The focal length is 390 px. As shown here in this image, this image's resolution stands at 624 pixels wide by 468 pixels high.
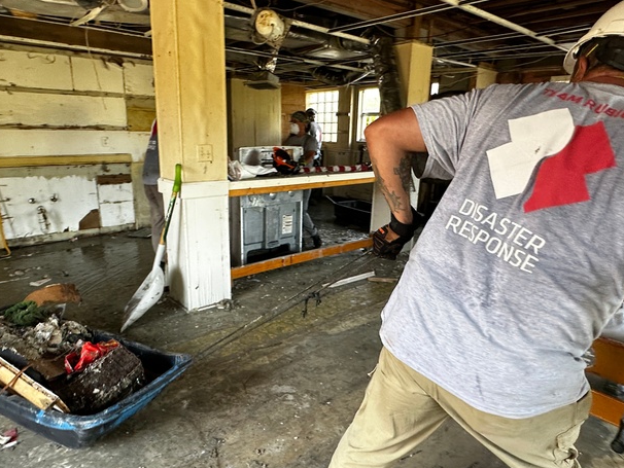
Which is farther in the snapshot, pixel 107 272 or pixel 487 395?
pixel 107 272

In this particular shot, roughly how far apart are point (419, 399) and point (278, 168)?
116 inches

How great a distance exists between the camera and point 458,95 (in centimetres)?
114

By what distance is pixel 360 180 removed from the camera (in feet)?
14.3

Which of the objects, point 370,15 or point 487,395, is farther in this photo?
point 370,15

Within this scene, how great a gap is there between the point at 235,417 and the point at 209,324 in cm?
104

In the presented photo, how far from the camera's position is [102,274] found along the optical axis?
3.77 m

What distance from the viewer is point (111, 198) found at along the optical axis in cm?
518

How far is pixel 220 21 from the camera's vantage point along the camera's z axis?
280 cm

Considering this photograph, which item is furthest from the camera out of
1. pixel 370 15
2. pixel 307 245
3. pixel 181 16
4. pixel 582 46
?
pixel 307 245

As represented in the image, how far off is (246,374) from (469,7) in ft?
11.0

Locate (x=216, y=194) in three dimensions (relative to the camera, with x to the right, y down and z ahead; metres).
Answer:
(-0.76, -0.30, 3.04)

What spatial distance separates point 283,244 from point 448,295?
10.5 ft

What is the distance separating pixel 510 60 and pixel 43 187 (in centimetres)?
713

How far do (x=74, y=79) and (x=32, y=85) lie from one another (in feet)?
1.54

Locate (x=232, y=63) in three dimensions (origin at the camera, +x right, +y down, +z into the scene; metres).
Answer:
(-1.32, -2.73, 6.38)

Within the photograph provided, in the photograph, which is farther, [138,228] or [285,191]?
[138,228]

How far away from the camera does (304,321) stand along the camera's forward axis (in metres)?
3.05

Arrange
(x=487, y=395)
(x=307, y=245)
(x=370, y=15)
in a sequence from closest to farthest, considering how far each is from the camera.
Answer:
(x=487, y=395)
(x=370, y=15)
(x=307, y=245)

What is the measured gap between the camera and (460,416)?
3.56 feet

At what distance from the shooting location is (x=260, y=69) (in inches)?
206

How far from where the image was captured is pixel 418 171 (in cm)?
262

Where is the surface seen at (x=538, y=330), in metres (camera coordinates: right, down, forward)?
(0.51, 0.22, 0.92)
